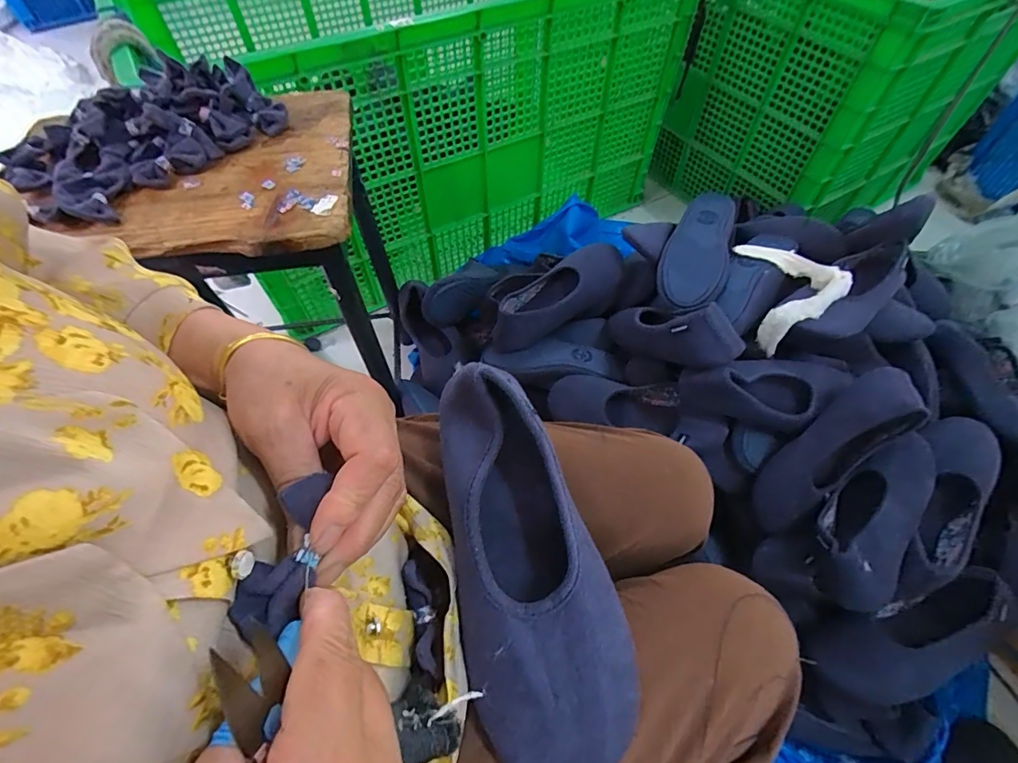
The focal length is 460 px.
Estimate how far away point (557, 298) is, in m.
0.734
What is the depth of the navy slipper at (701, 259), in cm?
74.4
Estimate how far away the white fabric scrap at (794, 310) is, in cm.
67.6
